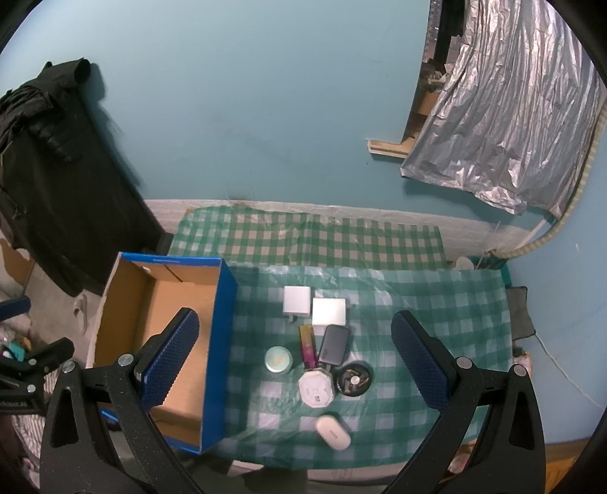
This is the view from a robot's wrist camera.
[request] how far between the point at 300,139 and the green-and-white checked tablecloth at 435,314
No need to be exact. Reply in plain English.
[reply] Between the point at 300,139 and the green-and-white checked tablecloth at 435,314, the distance is 61 centimetres.
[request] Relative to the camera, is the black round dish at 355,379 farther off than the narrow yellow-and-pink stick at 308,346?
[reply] Nope.
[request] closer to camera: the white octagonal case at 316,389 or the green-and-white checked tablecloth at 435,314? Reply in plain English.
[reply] The white octagonal case at 316,389 and the green-and-white checked tablecloth at 435,314 differ in depth, and the closer of them is the white octagonal case.
